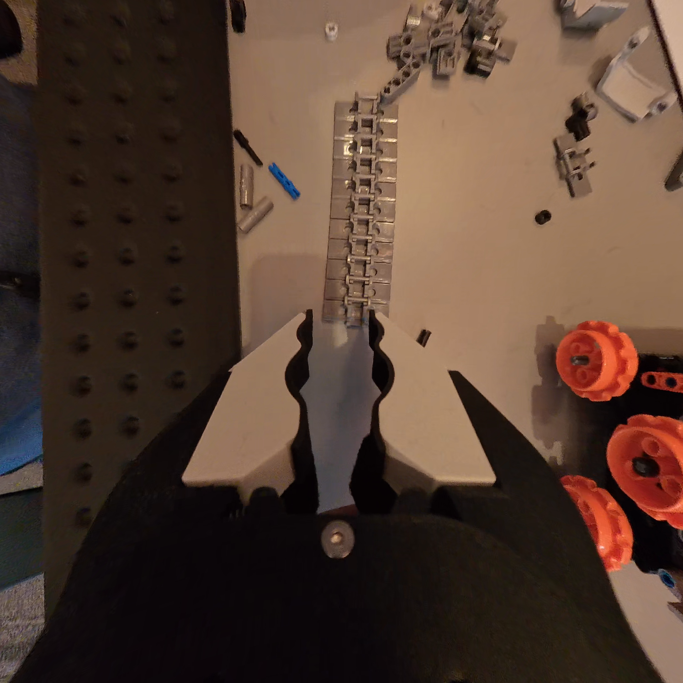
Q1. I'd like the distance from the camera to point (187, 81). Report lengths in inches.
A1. ~6.0 in.

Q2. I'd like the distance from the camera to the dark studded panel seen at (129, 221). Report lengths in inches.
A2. ~5.8 in.

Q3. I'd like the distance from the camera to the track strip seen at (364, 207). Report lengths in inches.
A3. ~6.8 in.

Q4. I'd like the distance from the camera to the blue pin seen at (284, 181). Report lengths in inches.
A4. ~6.6 in.

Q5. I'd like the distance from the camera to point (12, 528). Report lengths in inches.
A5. ~11.4 in.

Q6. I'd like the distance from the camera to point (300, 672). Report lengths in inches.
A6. ~1.4 in.

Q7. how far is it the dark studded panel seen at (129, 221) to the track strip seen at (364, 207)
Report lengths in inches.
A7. ~5.0 in.

